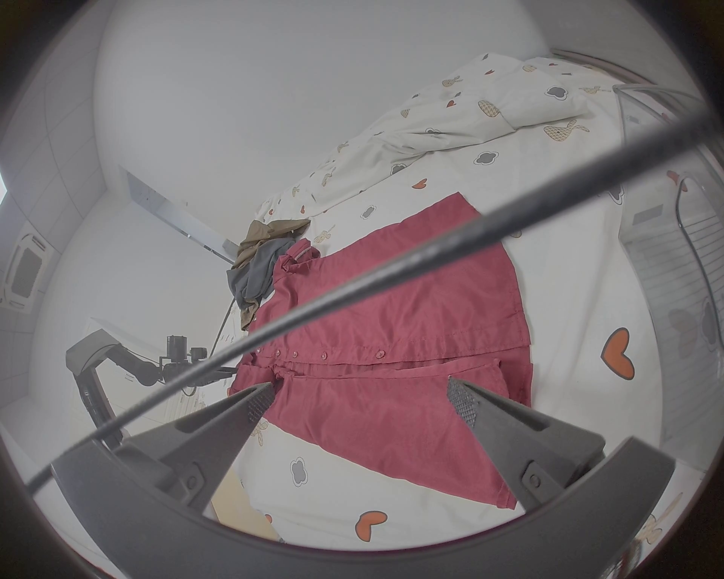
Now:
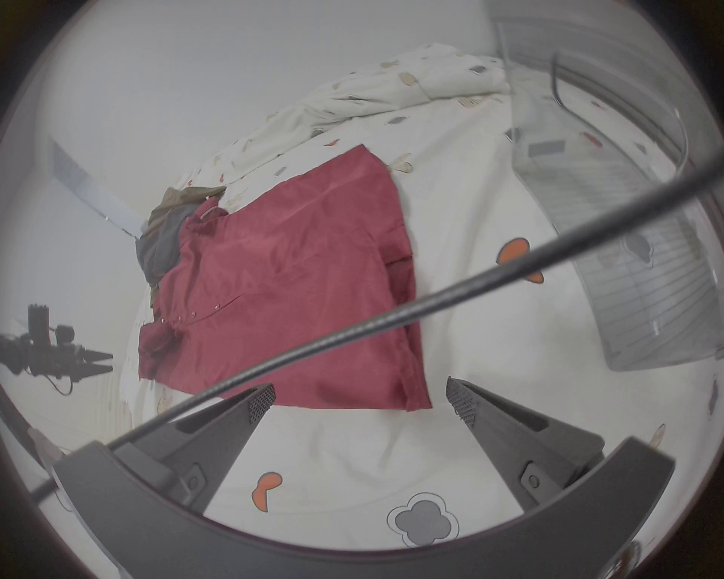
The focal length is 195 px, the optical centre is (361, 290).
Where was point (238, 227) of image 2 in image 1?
[335, 272]
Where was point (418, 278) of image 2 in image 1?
[534, 373]
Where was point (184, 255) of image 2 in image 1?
[279, 290]
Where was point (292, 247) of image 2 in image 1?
[403, 312]
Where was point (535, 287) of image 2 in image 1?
[626, 382]
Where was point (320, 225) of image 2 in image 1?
[432, 293]
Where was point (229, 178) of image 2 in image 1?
[311, 211]
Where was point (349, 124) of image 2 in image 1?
[431, 159]
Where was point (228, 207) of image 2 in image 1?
[317, 245]
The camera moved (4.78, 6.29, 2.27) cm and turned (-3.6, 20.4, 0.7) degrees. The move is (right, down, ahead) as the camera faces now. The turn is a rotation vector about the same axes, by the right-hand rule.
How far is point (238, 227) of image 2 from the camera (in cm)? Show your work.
Match in image 1: (335, 272)
Lens distortion: too large to triangulate
Estimated depth ≈ 33.2 cm
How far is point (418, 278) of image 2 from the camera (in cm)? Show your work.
Match in image 1: (534, 373)
Lens distortion: too large to triangulate
Estimated depth ≈ 14.5 cm
